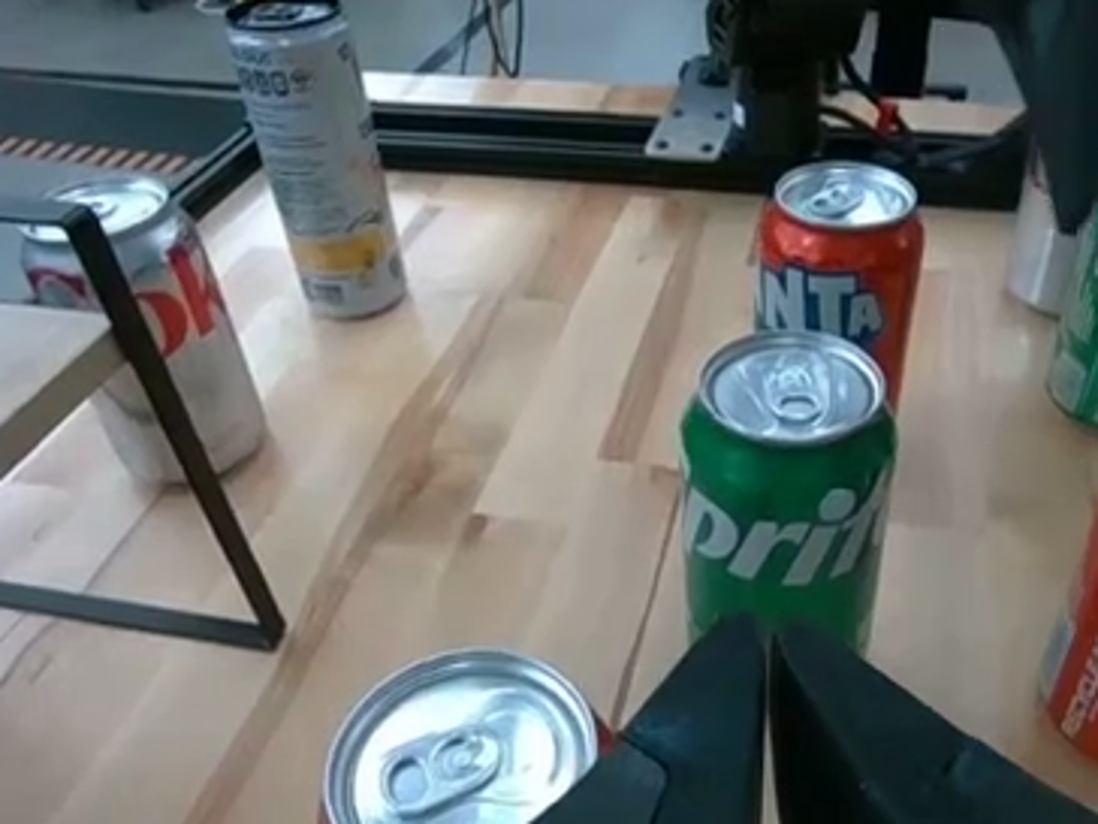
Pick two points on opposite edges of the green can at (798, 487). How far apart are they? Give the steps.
True size ≈ 5.9 cm
Endpoints: (685, 479), (887, 494)
Apparent size = √((887 − 685)² + (494 − 479)²) = 203 px
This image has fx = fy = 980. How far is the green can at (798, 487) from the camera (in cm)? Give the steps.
Distance from the camera = focal length × true size ÷ apparent size = 980 × 5.9 ÷ 203 = 28.5 cm
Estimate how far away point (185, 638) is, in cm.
37.4
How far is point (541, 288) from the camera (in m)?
0.563
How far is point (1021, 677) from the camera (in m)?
0.355
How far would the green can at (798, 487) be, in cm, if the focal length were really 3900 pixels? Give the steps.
Distance from the camera = focal length × true size ÷ apparent size = 3900 × 5.9 ÷ 203 = 113.3 cm
